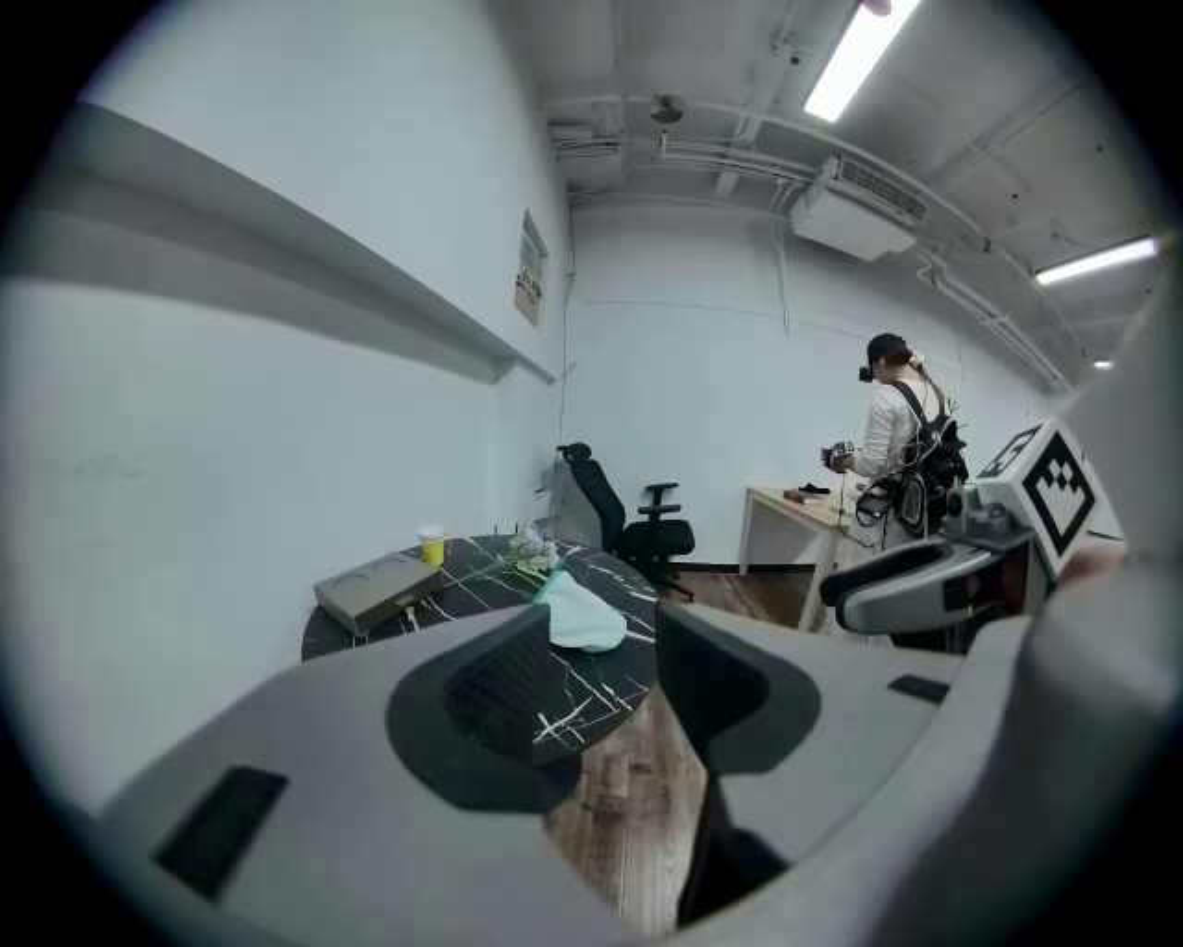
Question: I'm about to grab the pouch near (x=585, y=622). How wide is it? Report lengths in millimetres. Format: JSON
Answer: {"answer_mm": 113}

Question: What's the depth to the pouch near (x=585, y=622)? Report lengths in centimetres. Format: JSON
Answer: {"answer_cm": 46.0}

